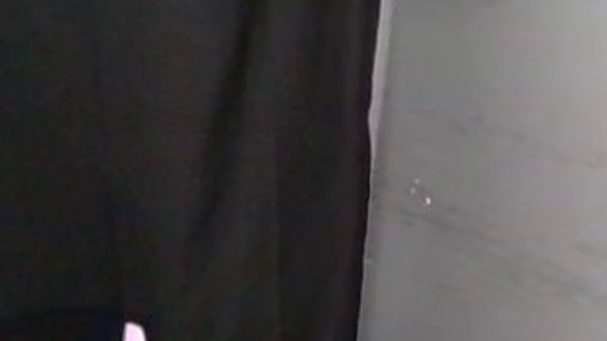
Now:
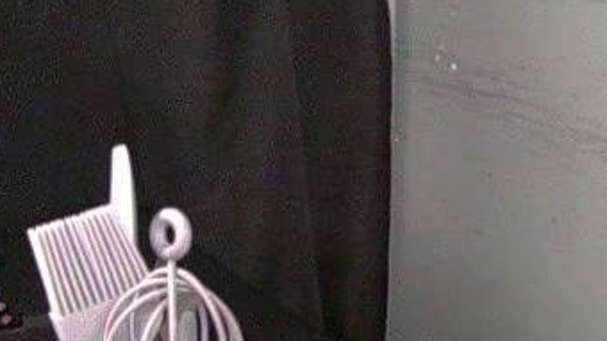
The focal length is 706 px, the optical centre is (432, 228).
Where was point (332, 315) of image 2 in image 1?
out of view
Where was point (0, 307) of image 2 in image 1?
out of view
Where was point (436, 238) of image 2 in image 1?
out of view
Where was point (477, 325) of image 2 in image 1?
out of view
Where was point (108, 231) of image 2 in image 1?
out of view
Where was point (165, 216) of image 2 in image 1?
out of view
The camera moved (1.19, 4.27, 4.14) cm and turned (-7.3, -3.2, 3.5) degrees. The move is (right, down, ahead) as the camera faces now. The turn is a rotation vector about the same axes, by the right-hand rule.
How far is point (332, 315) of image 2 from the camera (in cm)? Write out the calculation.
Same point in image 1: out of view, so can't triangulate
Estimated depth ≈ 98.3 cm
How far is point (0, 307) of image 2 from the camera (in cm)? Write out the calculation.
Same point in image 1: out of view, so can't triangulate
Estimated depth ≈ 39.8 cm
